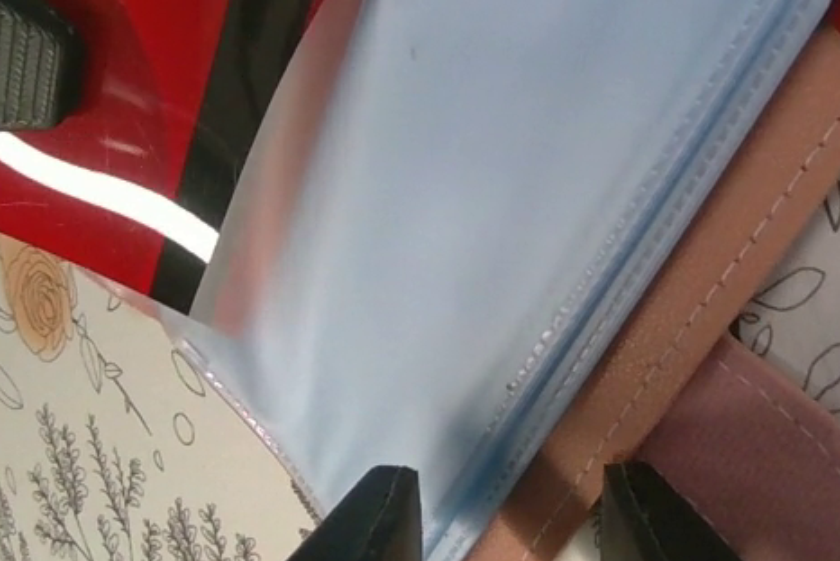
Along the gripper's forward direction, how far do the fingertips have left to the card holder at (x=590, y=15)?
0.7 inches.

